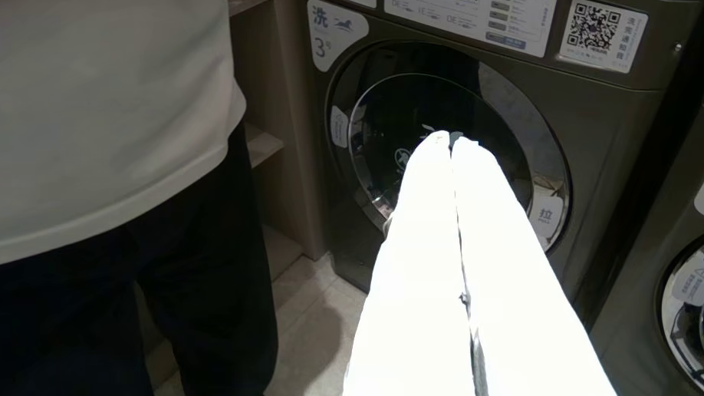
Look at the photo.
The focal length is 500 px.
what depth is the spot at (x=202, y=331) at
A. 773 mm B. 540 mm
A
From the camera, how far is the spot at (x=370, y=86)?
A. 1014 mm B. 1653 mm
A
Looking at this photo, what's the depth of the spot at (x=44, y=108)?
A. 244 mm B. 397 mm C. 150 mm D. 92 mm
B
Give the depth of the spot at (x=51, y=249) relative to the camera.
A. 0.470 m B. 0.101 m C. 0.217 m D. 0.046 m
A
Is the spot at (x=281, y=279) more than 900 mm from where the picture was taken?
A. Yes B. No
A
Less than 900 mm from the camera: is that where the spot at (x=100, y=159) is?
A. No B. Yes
B
